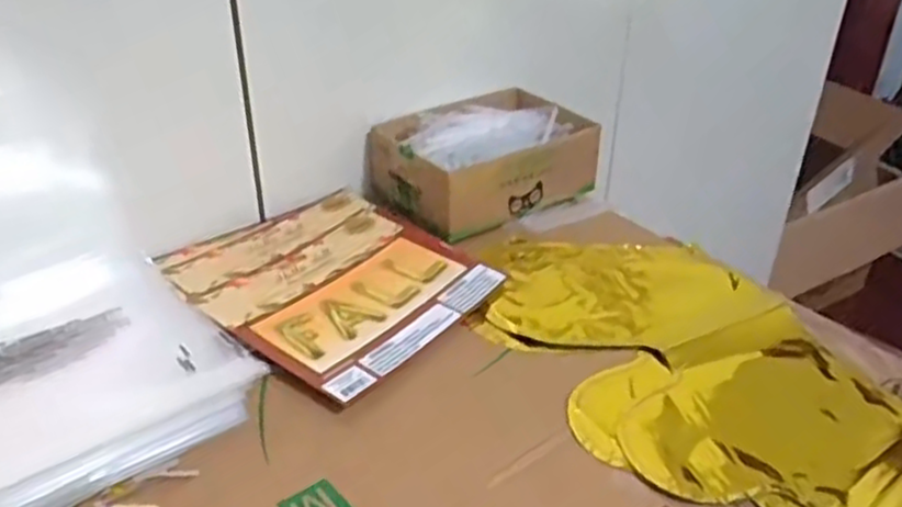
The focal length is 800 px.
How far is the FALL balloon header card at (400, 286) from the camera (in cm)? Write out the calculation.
Opposite edges: (233, 332), (505, 276)
True size ≈ 21.4 cm
Apparent size = √((505 − 233)² + (332 − 276)²) = 278 px
Distance from the camera = focal length × true size / apparent size = 800 × 21.4 / 278 = 61.6 cm
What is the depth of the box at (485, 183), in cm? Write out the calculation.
Opposite edges: (373, 192), (601, 127)
True size ≈ 22.7 cm
Apparent size = √((601 − 373)² + (192 − 127)²) = 237 px
Distance from the camera = focal length × true size / apparent size = 800 × 22.7 / 237 = 76.6 cm
